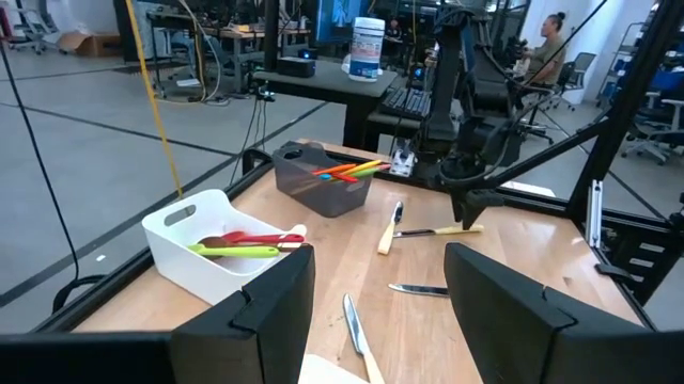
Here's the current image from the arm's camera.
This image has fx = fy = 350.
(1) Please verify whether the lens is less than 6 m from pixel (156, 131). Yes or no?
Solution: Yes
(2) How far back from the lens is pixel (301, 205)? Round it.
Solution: Roughly 0.7 m
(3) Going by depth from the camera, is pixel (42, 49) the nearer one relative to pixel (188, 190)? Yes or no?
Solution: No
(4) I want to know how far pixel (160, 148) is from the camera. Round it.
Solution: Roughly 3.0 m
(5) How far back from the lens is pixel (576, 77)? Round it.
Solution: Roughly 5.0 m
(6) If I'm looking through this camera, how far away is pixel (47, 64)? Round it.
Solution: Roughly 5.0 m
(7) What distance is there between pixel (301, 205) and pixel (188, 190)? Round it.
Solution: Roughly 2.0 m
